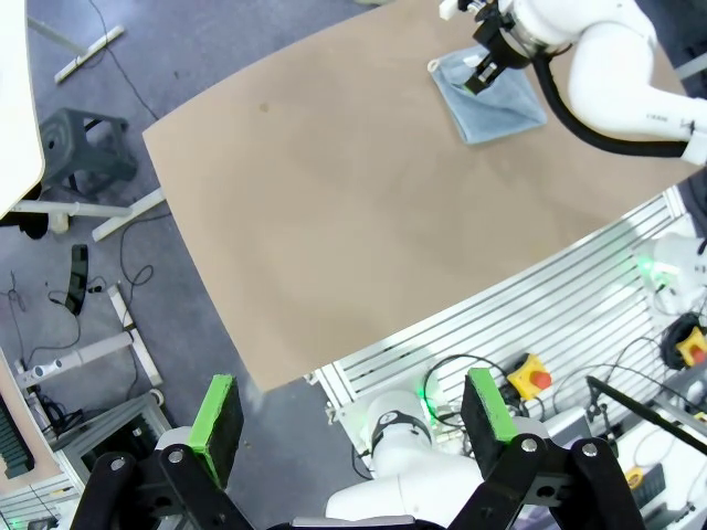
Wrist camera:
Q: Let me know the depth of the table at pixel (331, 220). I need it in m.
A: 0.73
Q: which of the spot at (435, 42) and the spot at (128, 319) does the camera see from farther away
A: spot at (128, 319)
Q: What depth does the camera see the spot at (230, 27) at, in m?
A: 1.59
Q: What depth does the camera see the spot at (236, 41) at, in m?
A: 1.59
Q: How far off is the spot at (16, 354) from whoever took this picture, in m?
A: 1.79
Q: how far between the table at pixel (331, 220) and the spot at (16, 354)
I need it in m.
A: 2.36
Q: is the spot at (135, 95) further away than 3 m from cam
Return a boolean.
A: false
